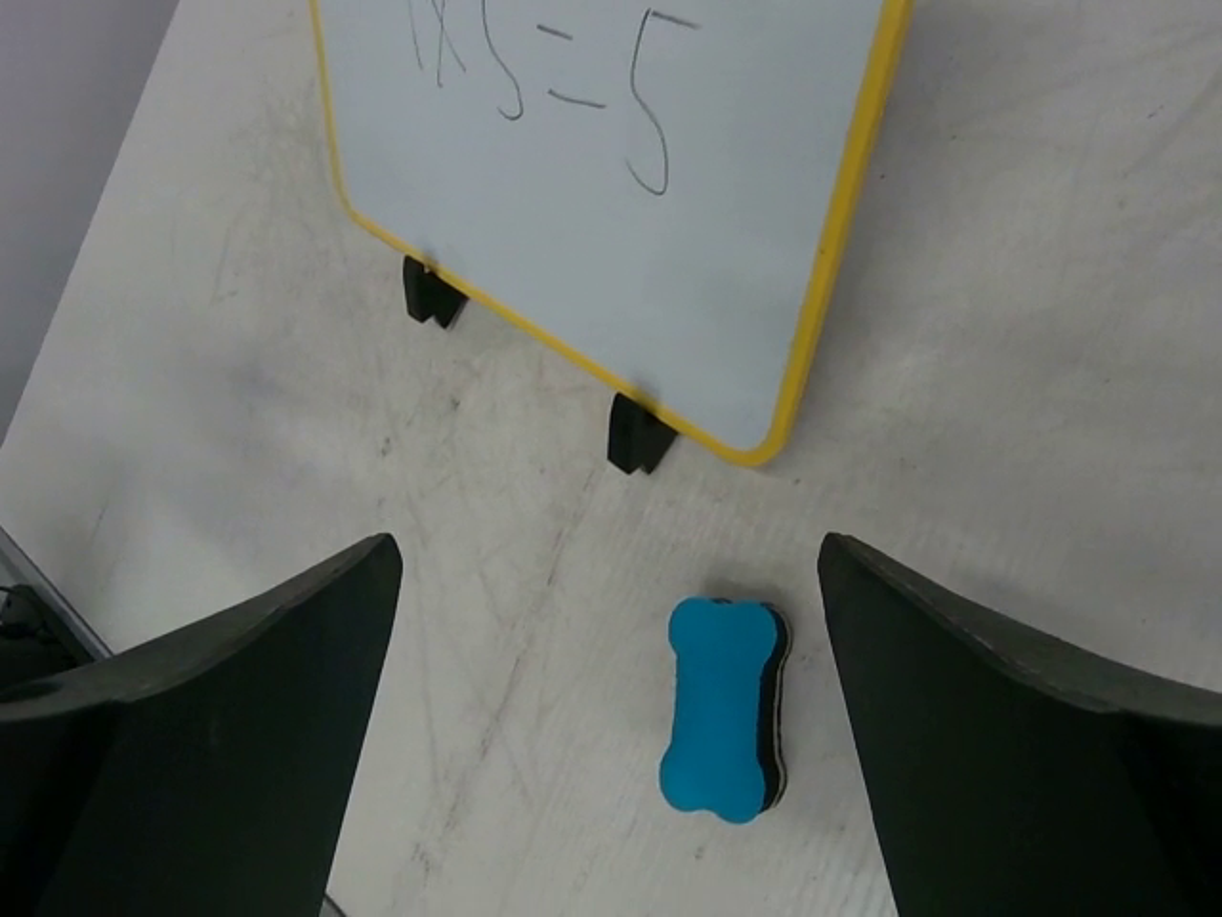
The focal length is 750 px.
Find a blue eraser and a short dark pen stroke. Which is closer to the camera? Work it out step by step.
Blue eraser: at (722, 765), depth: about 24.6 cm
Short dark pen stroke: at (493, 52), depth: about 27.4 cm
Compare the depths: 24.6 < 27.4
Answer: blue eraser
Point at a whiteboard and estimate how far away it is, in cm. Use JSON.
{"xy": [631, 176], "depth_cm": 24.7}
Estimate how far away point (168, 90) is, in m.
0.624
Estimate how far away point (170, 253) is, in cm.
56.1
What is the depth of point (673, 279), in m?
0.251
